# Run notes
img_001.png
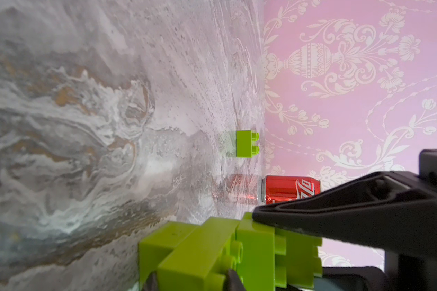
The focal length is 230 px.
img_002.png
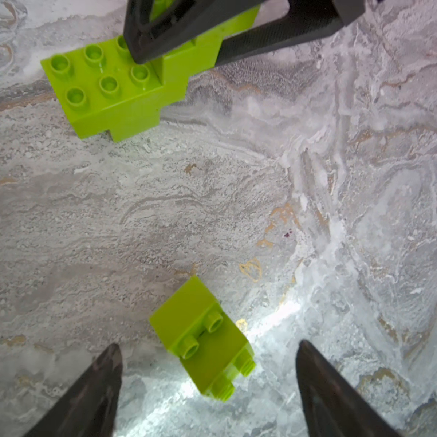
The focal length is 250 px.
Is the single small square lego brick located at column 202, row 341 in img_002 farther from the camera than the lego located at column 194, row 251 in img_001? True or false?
True.

